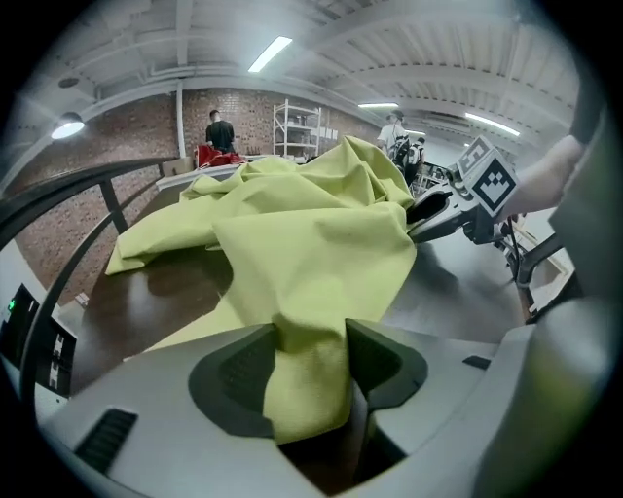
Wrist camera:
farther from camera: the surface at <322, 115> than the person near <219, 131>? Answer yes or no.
yes
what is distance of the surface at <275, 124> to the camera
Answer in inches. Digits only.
115.5
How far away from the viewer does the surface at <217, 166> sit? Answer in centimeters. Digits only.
108.5
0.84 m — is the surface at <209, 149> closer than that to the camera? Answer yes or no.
no
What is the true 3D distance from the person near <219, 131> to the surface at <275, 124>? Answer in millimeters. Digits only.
1766
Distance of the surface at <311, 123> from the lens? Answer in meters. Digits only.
3.358
